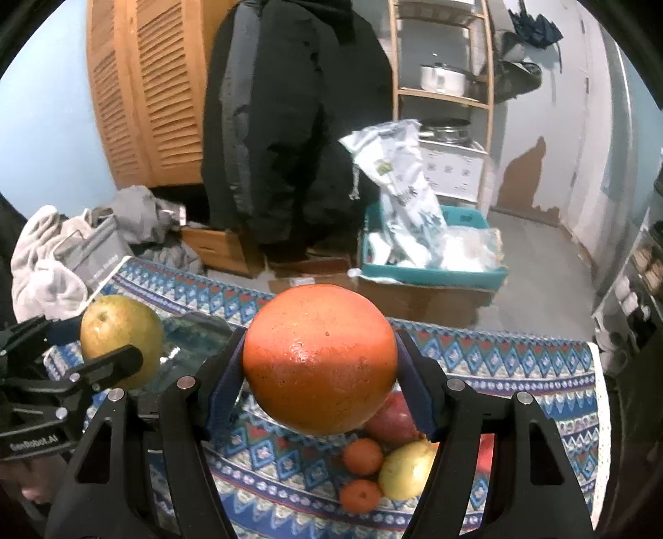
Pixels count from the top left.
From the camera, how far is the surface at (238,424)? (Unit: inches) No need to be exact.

10 inches.

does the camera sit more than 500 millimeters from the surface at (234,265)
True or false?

True.

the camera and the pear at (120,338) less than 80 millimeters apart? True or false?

False.

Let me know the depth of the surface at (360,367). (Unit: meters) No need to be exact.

0.08 meters.

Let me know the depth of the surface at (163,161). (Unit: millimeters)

759 millimeters.

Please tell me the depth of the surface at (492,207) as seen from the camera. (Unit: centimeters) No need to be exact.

137 centimeters.

